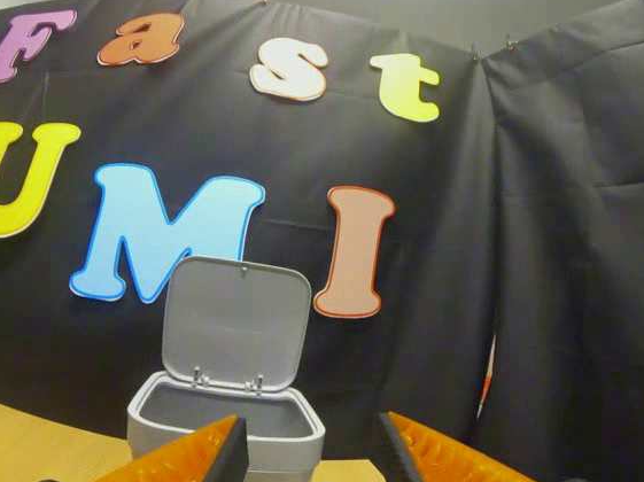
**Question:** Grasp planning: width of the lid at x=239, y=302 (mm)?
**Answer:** Approximately 195 mm.

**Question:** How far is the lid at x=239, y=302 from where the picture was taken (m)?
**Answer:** About 0.474 m.

